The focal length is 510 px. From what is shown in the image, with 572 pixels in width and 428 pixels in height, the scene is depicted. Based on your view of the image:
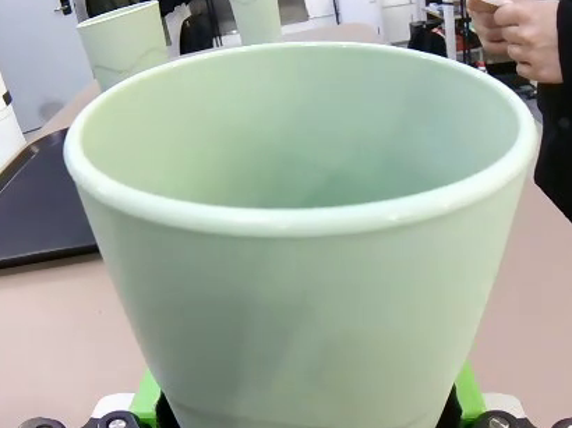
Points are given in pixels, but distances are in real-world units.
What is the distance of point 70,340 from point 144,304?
261 millimetres

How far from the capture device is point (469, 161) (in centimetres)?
9.9

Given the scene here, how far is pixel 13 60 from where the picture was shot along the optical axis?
387.0 cm

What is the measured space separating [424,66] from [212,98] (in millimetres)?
49

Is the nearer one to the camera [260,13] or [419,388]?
[419,388]

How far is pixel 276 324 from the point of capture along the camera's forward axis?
66 millimetres

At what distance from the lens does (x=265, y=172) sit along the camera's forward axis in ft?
0.423

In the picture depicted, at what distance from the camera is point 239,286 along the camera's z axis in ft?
0.204

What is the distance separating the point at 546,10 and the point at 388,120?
1.283 ft

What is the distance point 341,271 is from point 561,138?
0.556m

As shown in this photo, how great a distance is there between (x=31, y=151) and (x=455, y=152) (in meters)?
0.659

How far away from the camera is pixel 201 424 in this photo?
91 millimetres

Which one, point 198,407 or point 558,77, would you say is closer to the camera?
point 198,407

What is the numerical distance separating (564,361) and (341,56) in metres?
0.191

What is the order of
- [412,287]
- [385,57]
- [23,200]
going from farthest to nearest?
[23,200] > [385,57] > [412,287]

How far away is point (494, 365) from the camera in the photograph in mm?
223

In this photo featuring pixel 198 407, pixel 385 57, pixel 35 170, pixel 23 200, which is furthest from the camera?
pixel 35 170

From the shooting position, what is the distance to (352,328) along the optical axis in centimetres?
6.6

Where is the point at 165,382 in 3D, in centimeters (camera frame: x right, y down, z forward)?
(-2.3, 3.1, 8.9)

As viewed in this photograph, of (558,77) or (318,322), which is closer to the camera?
(318,322)

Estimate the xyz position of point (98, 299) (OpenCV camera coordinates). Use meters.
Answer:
(-0.130, 0.059, 0.332)

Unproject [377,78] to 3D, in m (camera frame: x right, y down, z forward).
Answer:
(0.021, -0.032, 0.114)

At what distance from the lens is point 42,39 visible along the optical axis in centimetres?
381.6
